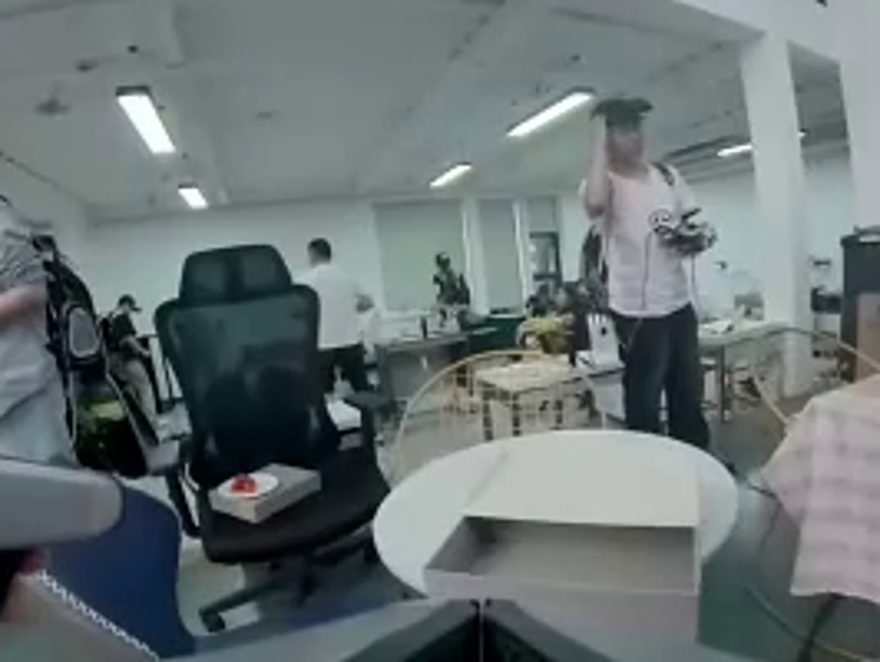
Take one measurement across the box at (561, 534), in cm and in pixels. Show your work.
Real size ≈ 24.6 cm
Endpoints: (454, 528), (695, 542)
Apparent size = √((695 - 454)² + (542 - 528)²) = 241 px
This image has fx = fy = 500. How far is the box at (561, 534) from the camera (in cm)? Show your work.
Distance from the camera = focal length × real size / apparent size = 500 × 24.6 / 241 = 51.0 cm
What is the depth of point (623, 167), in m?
1.790
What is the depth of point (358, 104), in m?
3.978
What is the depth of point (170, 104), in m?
3.148
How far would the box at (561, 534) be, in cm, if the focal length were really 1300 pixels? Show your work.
Distance from the camera = focal length × real size / apparent size = 1300 × 24.6 / 241 = 132.7 cm
